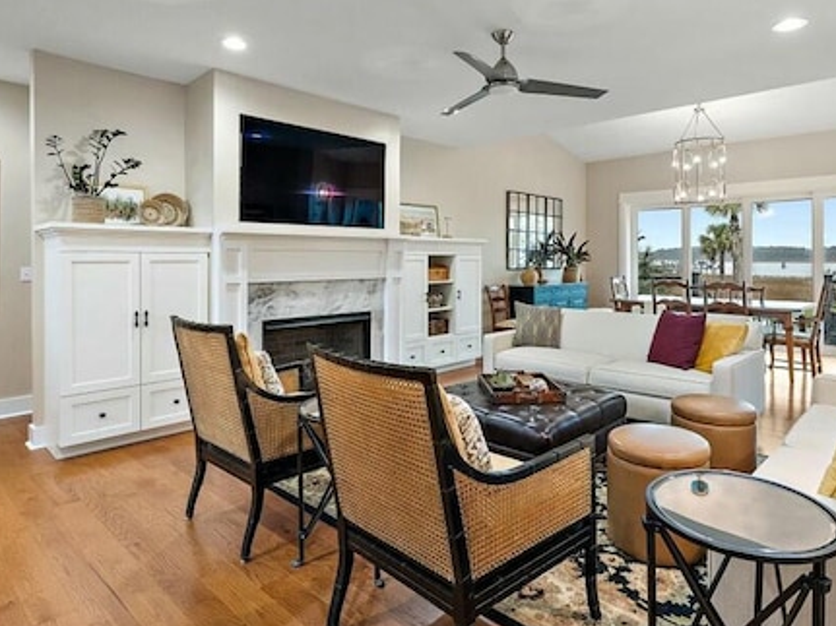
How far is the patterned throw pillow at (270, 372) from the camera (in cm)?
257.1
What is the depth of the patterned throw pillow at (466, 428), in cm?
175.4
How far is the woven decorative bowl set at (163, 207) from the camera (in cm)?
428.5
